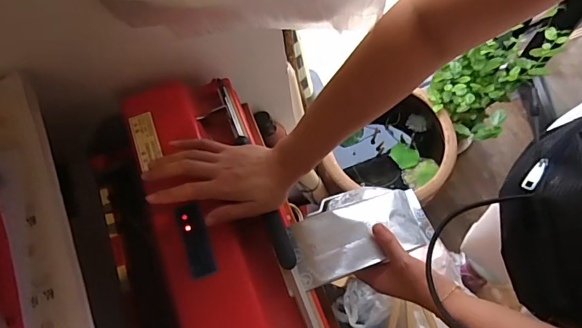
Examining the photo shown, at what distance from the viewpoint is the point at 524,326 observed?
40.9cm

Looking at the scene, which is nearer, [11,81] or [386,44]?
[386,44]

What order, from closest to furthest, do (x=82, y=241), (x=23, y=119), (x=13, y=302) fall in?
(x=13, y=302)
(x=23, y=119)
(x=82, y=241)

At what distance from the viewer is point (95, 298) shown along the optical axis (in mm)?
501

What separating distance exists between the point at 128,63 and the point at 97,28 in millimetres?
63

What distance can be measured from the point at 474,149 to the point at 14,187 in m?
1.290

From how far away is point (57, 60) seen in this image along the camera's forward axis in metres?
0.486

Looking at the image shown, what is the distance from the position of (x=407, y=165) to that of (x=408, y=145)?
5.8 centimetres

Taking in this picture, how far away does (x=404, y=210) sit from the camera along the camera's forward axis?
533 mm

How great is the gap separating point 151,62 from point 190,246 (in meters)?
0.237

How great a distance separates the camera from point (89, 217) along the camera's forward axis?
1.786 ft

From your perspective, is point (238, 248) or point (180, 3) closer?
point (180, 3)

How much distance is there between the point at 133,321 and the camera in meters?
0.504

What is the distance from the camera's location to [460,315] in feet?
1.436

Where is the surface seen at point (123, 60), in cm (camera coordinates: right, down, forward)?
(-20.4, -12.6, 51.6)

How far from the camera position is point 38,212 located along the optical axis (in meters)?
0.420

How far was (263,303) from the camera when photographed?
0.452 metres

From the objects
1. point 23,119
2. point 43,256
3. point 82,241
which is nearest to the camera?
point 43,256

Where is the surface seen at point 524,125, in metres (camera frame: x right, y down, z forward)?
(0.792, -0.132, 1.403)

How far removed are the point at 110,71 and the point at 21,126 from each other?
0.390 feet

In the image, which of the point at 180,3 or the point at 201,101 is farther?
the point at 201,101

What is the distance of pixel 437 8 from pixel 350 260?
0.937 feet

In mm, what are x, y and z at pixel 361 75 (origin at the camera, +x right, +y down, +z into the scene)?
(69, -86, 402)
